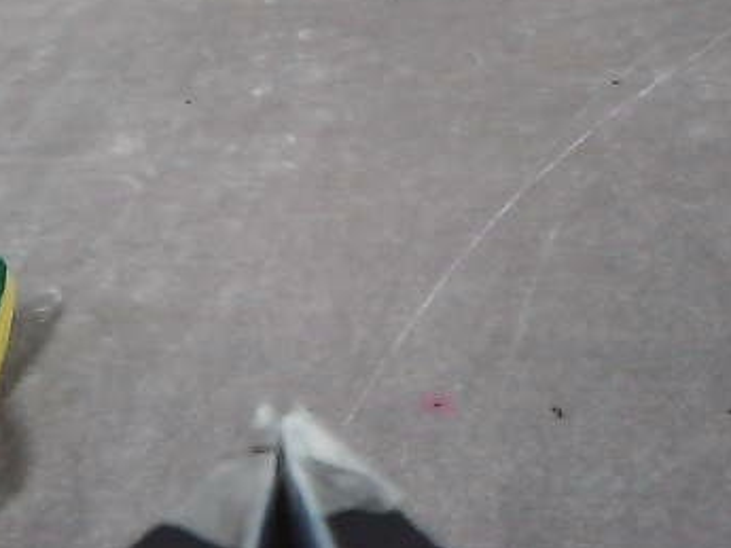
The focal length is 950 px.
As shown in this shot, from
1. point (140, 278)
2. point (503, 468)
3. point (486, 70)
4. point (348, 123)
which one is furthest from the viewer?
point (486, 70)

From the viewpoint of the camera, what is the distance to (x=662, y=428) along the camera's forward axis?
11.85 inches

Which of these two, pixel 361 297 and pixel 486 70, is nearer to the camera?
pixel 361 297

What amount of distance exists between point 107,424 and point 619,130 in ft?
0.916

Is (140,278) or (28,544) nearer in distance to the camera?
(28,544)

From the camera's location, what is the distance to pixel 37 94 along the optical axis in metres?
0.541

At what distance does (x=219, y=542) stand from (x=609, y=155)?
14.92 inches

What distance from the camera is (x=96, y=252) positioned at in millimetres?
398

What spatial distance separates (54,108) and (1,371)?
8.99 inches

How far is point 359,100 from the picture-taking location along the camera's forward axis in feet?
1.668

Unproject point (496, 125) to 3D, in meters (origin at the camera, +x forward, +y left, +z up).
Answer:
(0.473, -0.064, 0.073)

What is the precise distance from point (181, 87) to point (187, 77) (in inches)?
0.56

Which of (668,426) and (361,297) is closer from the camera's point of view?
(668,426)

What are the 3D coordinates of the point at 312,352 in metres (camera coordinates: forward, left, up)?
(0.337, 0.019, -0.028)

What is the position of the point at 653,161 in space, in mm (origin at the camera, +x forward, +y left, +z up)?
(434, -126, 50)

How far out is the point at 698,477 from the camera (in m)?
0.285

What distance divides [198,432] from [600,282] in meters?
0.159

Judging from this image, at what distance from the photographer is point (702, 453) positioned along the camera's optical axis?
29.1cm

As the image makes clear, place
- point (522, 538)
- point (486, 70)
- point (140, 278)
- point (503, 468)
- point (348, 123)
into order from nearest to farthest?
point (522, 538) < point (503, 468) < point (140, 278) < point (348, 123) < point (486, 70)

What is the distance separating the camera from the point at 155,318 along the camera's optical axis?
1.174 feet

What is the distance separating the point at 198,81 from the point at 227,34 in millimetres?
73

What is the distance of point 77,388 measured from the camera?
327 millimetres

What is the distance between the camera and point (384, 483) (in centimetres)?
28.6
